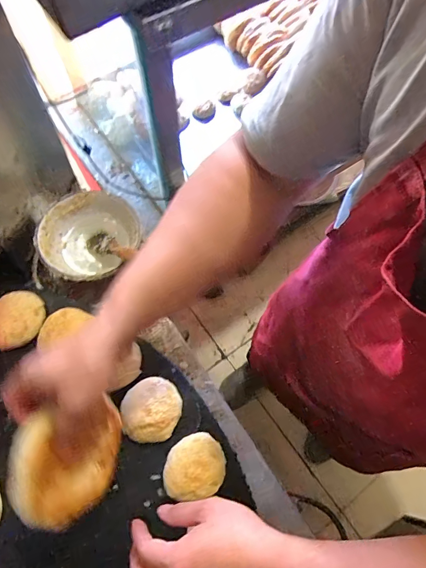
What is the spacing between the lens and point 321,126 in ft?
1.042

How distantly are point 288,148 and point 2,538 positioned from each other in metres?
0.529

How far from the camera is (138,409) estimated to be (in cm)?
46.4

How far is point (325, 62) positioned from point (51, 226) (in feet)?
1.518

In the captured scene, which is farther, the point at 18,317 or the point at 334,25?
the point at 18,317

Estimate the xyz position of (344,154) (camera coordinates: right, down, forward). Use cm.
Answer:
(11.6, -11.4, 33.3)

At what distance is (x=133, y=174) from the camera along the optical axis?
968 mm

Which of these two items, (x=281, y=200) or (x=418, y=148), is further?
(x=281, y=200)

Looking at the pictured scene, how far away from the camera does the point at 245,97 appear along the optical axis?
3.488ft

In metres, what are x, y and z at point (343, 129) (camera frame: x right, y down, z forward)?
(0.110, -0.130, 0.319)

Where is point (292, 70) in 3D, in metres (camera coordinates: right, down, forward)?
(0.060, -0.162, 0.287)

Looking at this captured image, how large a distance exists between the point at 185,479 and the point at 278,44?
111.2cm

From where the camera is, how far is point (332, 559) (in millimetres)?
291

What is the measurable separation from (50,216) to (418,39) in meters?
0.530

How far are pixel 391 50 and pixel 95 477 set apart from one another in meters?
0.443

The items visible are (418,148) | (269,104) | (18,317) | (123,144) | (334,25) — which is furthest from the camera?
(123,144)

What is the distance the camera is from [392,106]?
221 millimetres

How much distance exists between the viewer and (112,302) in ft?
1.112

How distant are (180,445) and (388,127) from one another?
396 millimetres

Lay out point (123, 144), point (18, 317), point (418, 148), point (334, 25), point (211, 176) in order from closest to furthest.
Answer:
1. point (418, 148)
2. point (334, 25)
3. point (211, 176)
4. point (18, 317)
5. point (123, 144)

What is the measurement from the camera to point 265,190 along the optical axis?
0.356 m

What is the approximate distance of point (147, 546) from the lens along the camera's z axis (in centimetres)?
33.8

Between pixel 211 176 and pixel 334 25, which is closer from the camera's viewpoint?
pixel 334 25
